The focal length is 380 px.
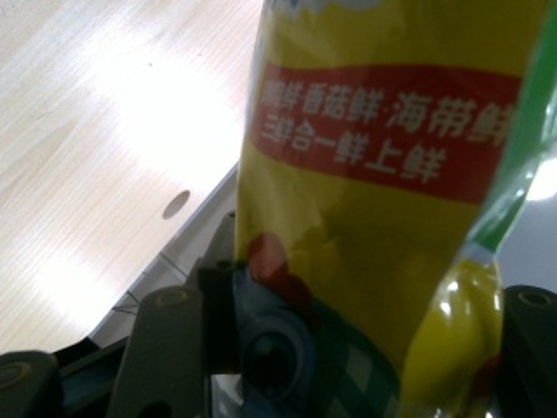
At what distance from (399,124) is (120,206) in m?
0.413

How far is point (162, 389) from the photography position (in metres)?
0.054

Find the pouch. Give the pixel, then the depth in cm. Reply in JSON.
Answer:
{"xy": [380, 199], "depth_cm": 5.5}

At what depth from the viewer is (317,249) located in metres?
0.061

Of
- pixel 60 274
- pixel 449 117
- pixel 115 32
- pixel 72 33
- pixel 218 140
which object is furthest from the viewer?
pixel 218 140

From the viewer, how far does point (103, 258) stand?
0.484m

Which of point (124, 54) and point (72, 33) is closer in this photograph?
point (72, 33)

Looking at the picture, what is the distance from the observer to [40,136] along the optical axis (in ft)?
0.821

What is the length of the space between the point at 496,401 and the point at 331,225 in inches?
1.73

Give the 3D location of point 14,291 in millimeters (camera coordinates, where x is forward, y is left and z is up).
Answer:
(367, 249, -78)

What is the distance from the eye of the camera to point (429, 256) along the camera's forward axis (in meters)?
0.054

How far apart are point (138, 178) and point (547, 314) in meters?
0.395

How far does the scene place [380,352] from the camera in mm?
58

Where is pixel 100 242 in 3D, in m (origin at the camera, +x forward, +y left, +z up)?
(0.443, 0.204, -0.039)

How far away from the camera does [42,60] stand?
21.0cm

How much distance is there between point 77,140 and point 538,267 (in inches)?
124.70

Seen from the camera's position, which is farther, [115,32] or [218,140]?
[218,140]

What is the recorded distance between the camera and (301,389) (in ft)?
0.215
